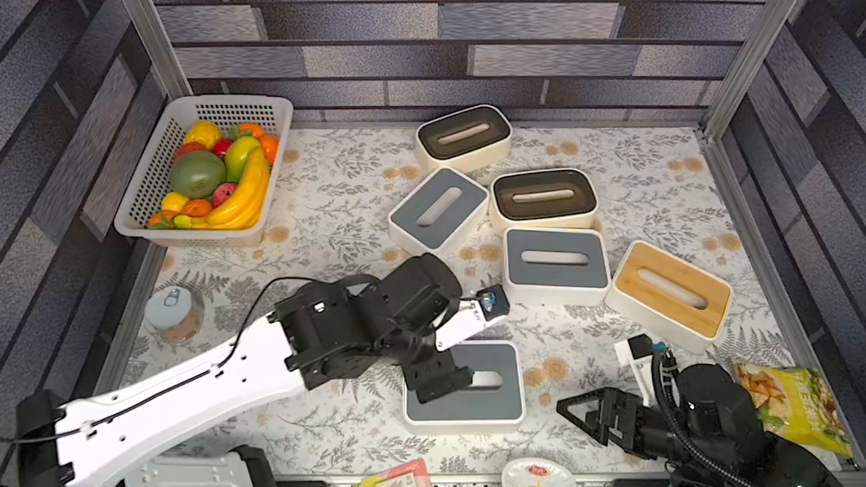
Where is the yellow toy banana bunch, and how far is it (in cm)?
(241, 211), 97.6 cm
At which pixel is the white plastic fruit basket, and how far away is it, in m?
(205, 172), 1.041 m
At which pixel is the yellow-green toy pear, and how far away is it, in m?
(238, 149), 1.076 m
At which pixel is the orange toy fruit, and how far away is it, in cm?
(269, 144), 111.2 cm
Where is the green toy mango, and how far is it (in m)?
(197, 174), 1.030 m
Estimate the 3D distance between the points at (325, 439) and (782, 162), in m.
0.97
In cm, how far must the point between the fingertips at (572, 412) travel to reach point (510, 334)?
19.6
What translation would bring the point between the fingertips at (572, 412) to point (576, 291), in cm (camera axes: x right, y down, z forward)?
5.1, -13.1, 16.8
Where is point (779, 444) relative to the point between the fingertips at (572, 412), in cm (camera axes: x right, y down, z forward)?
17.9, -3.9, -16.5
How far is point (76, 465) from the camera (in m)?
0.40
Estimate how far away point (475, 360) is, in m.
0.83
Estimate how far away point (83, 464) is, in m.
0.40
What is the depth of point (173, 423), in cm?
41.9
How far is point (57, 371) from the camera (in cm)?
81.3
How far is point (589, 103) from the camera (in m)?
1.25
